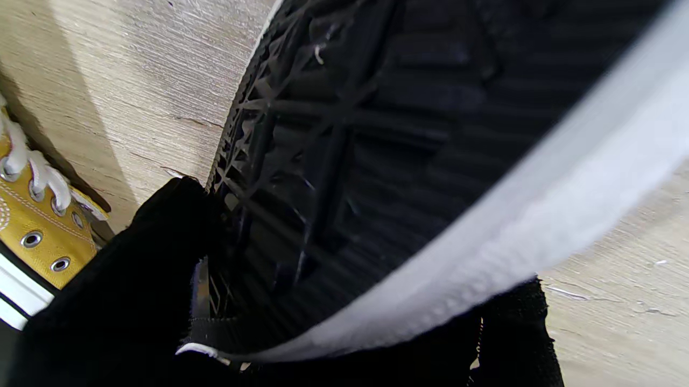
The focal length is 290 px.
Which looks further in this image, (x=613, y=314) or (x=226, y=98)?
(x=613, y=314)

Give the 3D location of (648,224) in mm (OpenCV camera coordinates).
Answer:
(126, 8, 117)

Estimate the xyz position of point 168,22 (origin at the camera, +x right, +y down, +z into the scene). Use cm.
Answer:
(-5.4, -5.9, 9.4)

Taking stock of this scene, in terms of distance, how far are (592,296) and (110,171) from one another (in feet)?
0.887

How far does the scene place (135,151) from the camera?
0.467 feet

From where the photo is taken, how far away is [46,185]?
144 mm

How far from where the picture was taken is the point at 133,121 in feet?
0.421

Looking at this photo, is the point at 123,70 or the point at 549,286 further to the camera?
the point at 549,286

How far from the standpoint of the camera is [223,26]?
0.091 meters

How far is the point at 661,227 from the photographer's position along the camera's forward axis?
11.7 centimetres

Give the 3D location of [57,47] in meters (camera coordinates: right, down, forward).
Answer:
(-0.104, -0.059, 0.107)

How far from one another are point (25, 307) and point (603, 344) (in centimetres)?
35.8

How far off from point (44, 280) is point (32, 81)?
0.102 m

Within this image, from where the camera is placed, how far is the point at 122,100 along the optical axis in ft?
0.396

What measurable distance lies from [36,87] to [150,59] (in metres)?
0.064

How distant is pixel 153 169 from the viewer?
15.0 cm

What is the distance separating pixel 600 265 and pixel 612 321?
0.066 meters

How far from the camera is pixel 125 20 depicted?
95 millimetres

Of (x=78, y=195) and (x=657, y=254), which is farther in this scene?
(x=78, y=195)

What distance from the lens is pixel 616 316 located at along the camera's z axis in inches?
6.62

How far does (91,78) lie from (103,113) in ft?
0.056
